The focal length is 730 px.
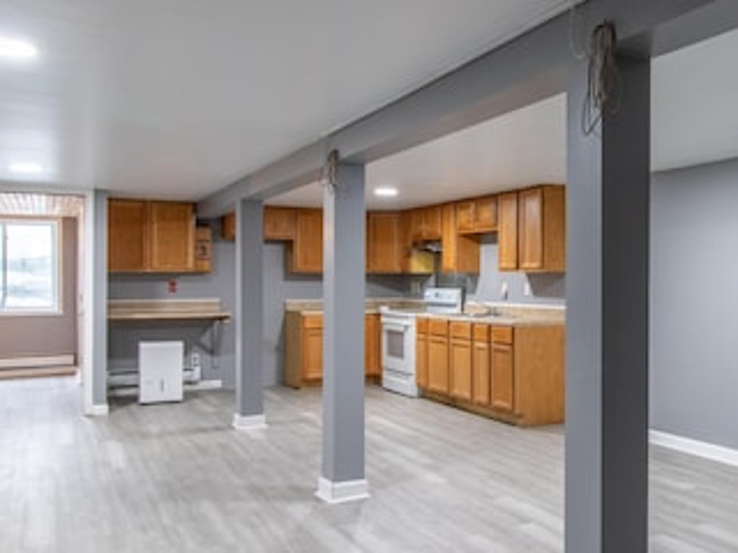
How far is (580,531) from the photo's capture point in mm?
2202

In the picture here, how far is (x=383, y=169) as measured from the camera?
578cm

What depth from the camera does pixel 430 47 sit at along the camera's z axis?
270 cm

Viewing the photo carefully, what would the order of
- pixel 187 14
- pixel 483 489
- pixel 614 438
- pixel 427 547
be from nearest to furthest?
pixel 614 438
pixel 187 14
pixel 427 547
pixel 483 489

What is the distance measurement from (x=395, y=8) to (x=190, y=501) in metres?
3.23

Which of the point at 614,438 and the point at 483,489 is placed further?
the point at 483,489

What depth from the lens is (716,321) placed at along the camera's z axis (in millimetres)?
4934

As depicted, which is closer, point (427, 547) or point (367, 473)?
point (427, 547)

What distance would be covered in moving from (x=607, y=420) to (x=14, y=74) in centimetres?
276

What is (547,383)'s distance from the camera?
632 cm

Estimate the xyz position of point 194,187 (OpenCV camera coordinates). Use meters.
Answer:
(-1.58, -0.83, 7.18)

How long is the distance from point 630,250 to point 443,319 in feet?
17.5

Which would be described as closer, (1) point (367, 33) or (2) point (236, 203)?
(1) point (367, 33)

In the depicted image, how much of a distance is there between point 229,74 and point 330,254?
4.64 ft

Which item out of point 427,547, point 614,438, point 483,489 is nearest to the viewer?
point 614,438

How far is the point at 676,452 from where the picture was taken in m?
5.15

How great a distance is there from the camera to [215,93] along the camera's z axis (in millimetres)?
3529

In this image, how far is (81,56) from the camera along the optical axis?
9.84 feet

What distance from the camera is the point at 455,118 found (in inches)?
120

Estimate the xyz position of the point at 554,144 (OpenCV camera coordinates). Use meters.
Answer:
(1.18, -0.84, 4.53)

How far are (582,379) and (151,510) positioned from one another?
2.99m

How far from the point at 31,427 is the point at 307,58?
5232 mm

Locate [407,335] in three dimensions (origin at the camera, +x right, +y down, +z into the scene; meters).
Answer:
(0.45, 0.66, 8.15)
